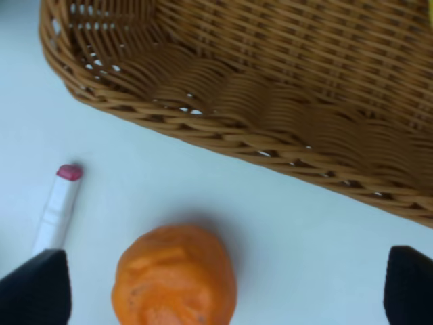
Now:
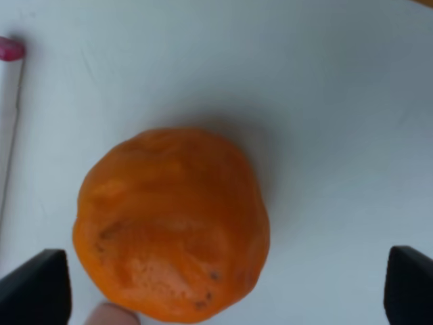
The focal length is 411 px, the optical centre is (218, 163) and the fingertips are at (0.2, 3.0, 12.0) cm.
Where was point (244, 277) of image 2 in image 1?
[220, 321]
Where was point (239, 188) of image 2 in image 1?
[217, 263]
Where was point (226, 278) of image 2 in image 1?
[209, 321]
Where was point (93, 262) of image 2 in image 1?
[125, 311]
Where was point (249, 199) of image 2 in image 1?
[224, 270]
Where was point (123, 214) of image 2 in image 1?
[146, 280]
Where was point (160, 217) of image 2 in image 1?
[168, 282]
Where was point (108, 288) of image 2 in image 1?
out of view
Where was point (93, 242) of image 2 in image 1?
[126, 297]
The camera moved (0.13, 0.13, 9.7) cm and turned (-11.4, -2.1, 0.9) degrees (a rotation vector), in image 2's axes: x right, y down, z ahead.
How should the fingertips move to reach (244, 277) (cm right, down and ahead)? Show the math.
Same point in image 1: (220, 321)
Lens distortion: small
Corrected for the turn = (220, 321) rotated by (11.4, 2.1, -0.9) degrees = (236, 233)
Parallax in y = 233 - 277 = -44 px
Pixels from centre = 233 - 163 = 70 px
Depth = (focal length · move down - pixels from centre · move ahead) / parallax = (411 · 0.13 - 70 · 9.7) / (-44) = (53.43 - 679) / (-44) = -625.57 / (-44) = 14.2 cm
Right of the camera = (x - centre x) · depth / focal length = (244 - 218) · 14.2 / 411 = 0.9 cm
Down from the camera = (y - centre y) · depth / focal length = (277 - 163) · 14.2 / 411 = 3.9 cm
Offset = (right, down, depth) - fingertips = (0.9, 3.9, 14.2) - (0.2, 3.0, 12.0) = (0.7, 0.9, 2.2) cm
Would closing now pinch that exact spot? no
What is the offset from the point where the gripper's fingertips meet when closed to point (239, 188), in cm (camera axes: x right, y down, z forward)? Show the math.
Same point in image 1: (217, 263)
Lens distortion: small
Corrected for the turn = (217, 263) rotated by (11.4, 2.1, -0.9) degrees = (233, 179)
Parallax in y = 179 - 188 = -9 px, too small to triangulate
Estimated depth ≈ 14.4 cm
Right of the camera = (x - centre x) · depth / focal length = (239 - 218) · 14.4 / 411 = 0.7 cm
Down from the camera = (y - centre y) · depth / focal length = (188 - 163) · 14.4 / 411 = 0.9 cm
Offset = (right, down, depth) - fingertips = (0.7, 0.9, 14.4) - (0.2, 3.0, 12.0) = (0.5, -2.1, 2.4) cm
Would closing now pinch that exact spot? no
